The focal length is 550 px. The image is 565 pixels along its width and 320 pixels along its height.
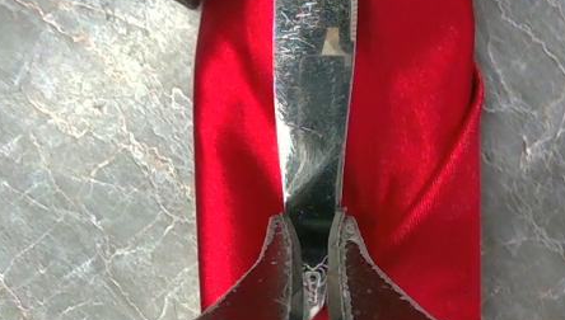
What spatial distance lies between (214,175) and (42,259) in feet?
0.241

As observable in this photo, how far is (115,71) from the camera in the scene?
18.4cm

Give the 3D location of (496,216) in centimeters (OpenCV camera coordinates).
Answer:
(6.9, 1.8, 17.2)

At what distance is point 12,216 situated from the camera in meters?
0.193

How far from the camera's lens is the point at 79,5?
0.183 m

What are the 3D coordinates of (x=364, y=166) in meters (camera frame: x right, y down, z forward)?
(0.024, 0.002, 0.157)

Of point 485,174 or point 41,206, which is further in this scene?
point 41,206

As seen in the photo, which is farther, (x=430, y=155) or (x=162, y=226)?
(x=162, y=226)

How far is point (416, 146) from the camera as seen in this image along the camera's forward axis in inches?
6.17

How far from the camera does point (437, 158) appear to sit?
0.158m

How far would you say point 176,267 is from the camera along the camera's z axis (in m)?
0.188

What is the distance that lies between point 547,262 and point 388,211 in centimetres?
5.9

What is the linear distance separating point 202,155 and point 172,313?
0.059m

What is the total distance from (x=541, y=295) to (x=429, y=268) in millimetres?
42

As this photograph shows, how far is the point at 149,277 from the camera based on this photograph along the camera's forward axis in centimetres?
18.9

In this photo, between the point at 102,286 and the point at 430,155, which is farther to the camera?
the point at 102,286

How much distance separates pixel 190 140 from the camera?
0.183 meters

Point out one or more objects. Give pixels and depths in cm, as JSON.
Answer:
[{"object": "silver utensil", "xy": [313, 50], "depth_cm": 13.2}]
